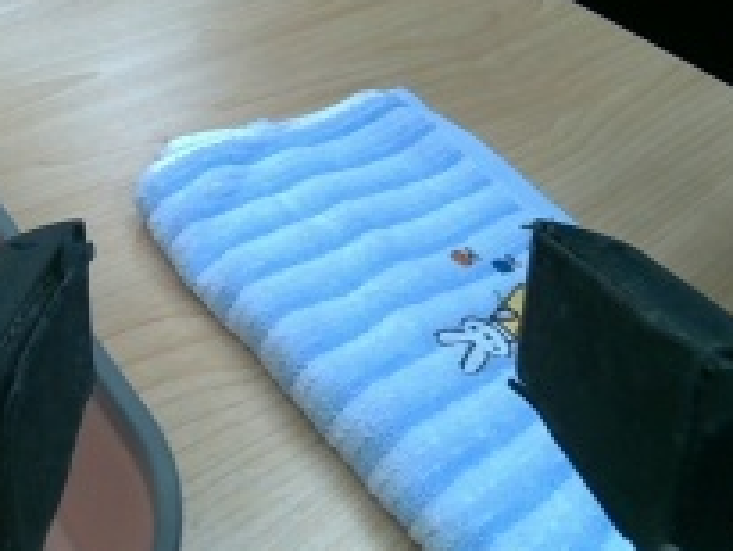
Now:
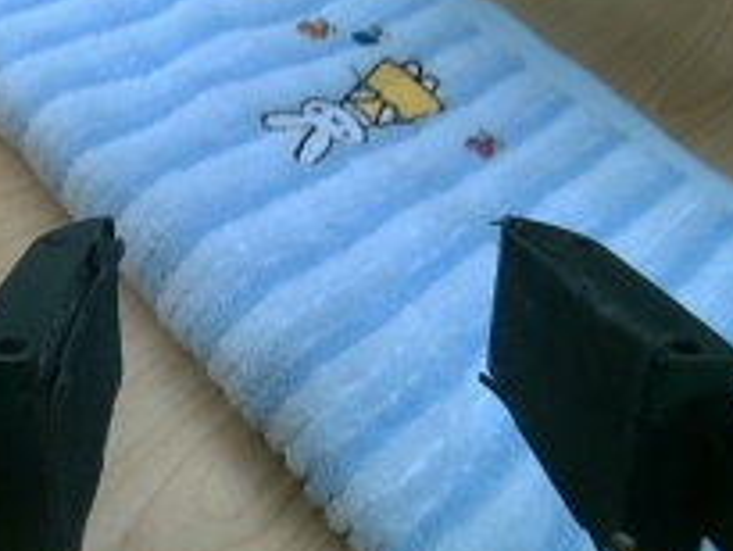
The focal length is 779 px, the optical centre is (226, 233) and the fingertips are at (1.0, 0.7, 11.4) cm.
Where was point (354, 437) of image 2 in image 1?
out of view
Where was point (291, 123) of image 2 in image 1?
[456, 339]
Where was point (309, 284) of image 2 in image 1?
[484, 470]
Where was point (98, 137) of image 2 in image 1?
[321, 347]
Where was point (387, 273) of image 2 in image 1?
[538, 464]
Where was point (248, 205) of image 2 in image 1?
[435, 407]
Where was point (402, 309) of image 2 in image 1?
[552, 493]
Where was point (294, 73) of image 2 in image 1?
[454, 296]
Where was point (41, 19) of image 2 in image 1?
[266, 248]
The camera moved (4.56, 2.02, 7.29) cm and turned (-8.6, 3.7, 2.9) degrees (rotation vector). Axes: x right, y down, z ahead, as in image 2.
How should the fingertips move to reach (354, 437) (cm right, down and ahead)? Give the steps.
In image 1: out of view, so can't triangulate
Depth by eye ≈ 15.1 cm
Right of the camera = (x - centre x) × depth / focal length = (354 - 226) × 15.1 / 779 = 2.5 cm
Down from the camera = (y - centre y) × depth / focal length = (437 - 233) × 15.1 / 779 = 4.0 cm
From the fingertips = (right, down, depth) - fingertips = (2.5, 4.0, 15.1) - (1.0, 0.7, 11.4) = (1.5, 3.3, 3.7) cm
Between the fingers? no
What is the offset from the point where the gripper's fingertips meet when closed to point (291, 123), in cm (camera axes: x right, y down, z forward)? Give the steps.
In image 1: (456, 339)
Lens distortion: small
Without the rotation = (456, 339) rotated by (8.6, -3.7, -2.9) degrees = (403, 210)
Parallax in x = 403 - 291 = 112 px
Pixels from centre = 403 - 226 = 177 px
Depth = (focal length × move right - pixels from centre × move ahead) / parallax = (779 × 4.56 - 177 × 7.29) / 112 = (3552.24 - 1290.33) / 112 = 2261.91 / 112 = 20.2 cm
Right of the camera = (x - centre x) × depth / focal length = (291 - 226) × 20.2 / 779 = 1.7 cm
Down from the camera = (y - centre y) × depth / focal length = (123 - 233) × 20.2 / 779 = -2.9 cm
From the fingertips = (right, down, depth) - fingertips = (1.7, -2.9, 20.2) - (1.0, 0.7, 11.4) = (0.7, -3.6, 8.8) cm
Between the fingers? no
